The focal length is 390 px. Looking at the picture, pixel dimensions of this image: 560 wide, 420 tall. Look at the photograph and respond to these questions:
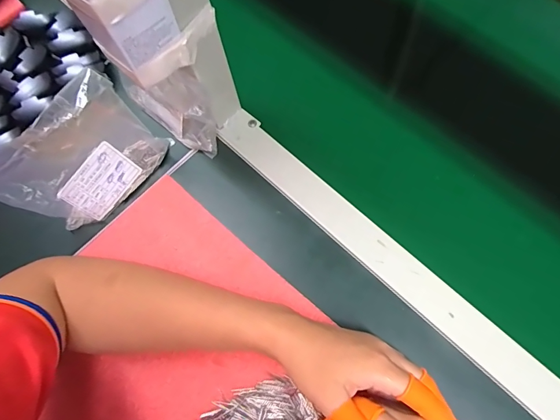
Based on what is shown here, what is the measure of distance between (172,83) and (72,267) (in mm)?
185

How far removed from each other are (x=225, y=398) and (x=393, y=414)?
0.15 m

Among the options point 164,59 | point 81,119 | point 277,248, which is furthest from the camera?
point 277,248

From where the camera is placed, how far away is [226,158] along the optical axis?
17.50 inches

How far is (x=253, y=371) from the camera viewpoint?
14.16 inches

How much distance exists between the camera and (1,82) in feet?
1.52

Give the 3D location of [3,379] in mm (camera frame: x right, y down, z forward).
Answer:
(-167, 103, 243)

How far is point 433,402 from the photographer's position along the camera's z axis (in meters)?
0.29

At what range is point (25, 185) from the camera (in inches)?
14.34

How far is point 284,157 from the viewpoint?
0.43 m

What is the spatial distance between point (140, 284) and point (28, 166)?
151mm

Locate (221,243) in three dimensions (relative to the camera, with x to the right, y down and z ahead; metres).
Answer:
(-0.060, 0.035, 0.402)

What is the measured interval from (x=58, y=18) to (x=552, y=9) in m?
0.61

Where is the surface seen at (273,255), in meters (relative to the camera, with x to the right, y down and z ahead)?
(-0.006, 0.048, 0.409)

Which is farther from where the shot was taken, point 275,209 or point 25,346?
point 275,209

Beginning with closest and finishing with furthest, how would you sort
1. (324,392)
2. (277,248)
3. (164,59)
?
(324,392), (164,59), (277,248)

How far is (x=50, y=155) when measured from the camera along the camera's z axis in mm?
367

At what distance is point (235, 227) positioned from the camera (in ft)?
1.40

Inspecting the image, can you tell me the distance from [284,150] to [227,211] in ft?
0.31

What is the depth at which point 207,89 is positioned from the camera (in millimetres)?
383

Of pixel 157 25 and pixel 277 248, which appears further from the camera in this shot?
pixel 277 248

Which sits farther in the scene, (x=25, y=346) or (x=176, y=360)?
(x=176, y=360)

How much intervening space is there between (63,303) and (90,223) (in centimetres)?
12.1
